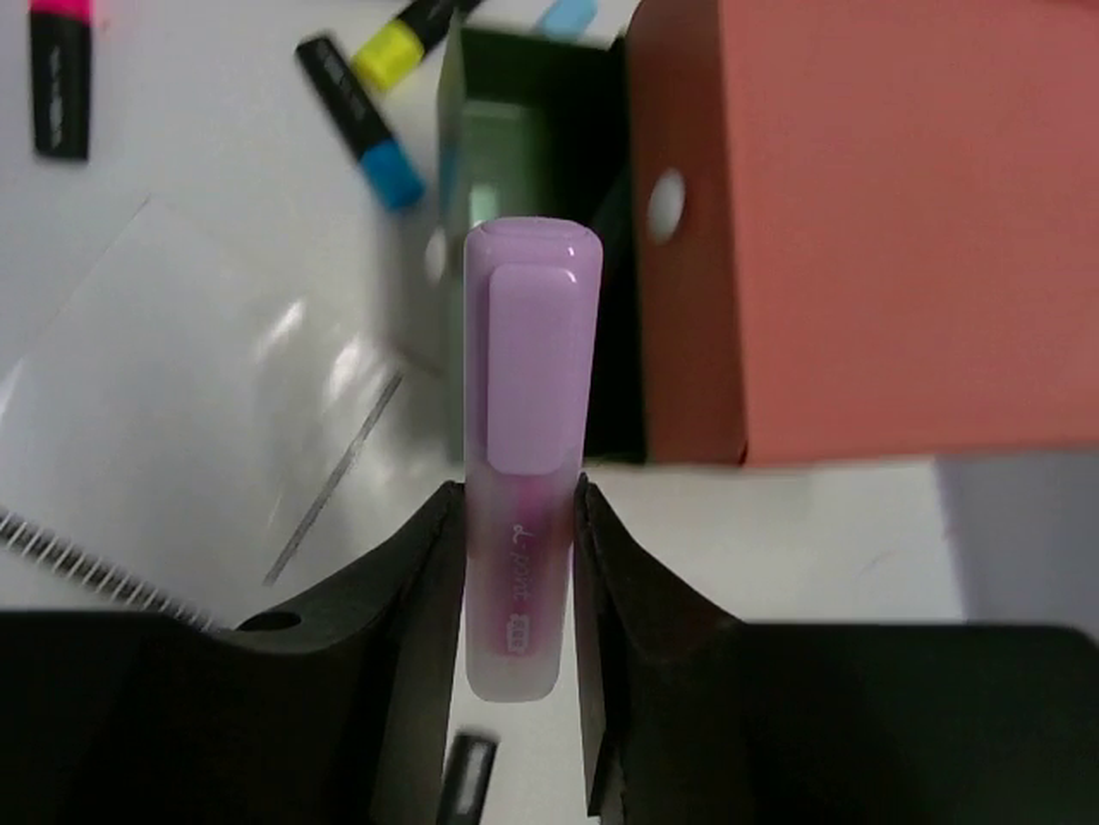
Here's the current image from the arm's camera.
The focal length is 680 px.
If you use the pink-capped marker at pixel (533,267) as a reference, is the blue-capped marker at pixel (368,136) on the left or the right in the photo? left
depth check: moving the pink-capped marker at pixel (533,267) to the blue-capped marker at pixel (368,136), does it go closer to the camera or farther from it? farther
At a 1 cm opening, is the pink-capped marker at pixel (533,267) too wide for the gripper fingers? yes
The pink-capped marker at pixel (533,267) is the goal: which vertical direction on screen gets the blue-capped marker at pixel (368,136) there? down
